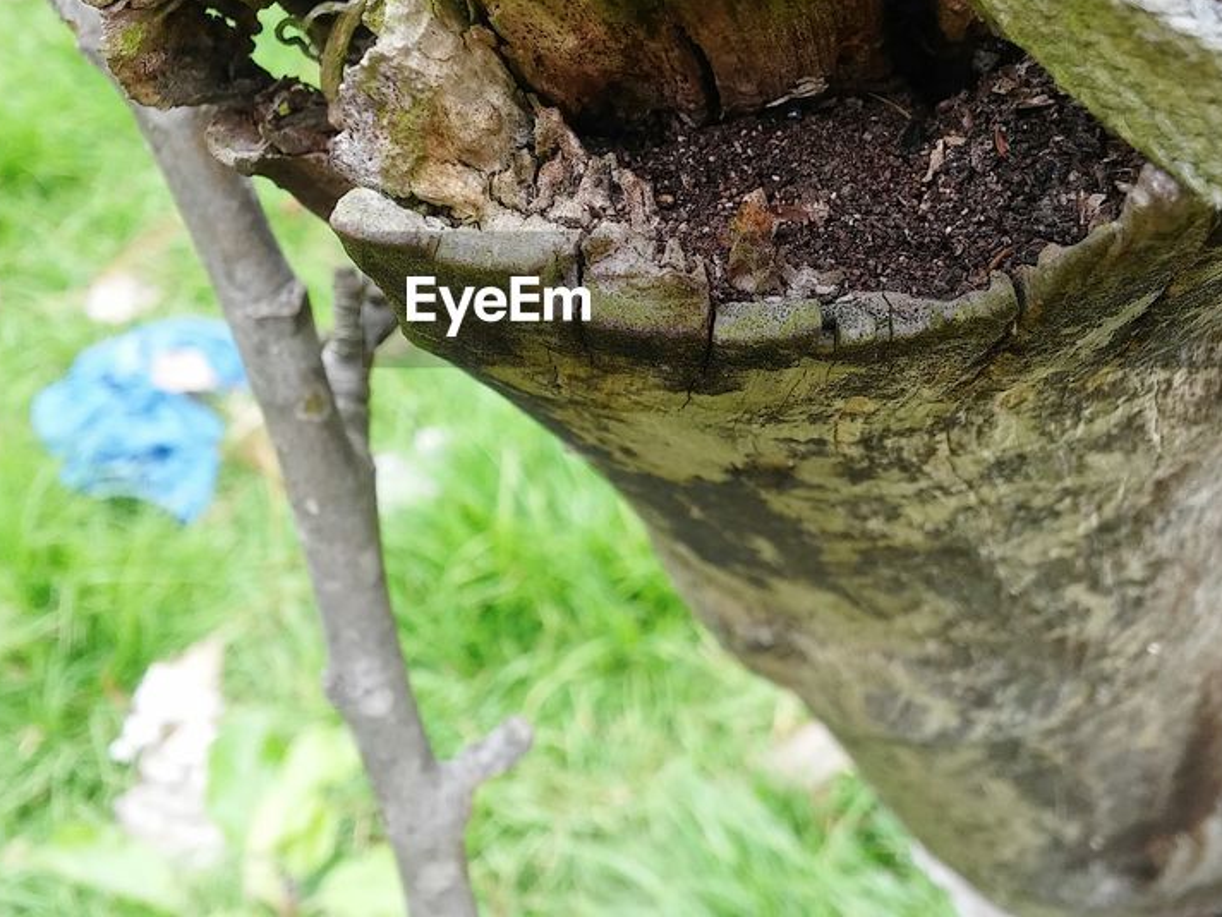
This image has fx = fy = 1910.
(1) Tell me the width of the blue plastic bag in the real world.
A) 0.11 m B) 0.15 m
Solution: B)
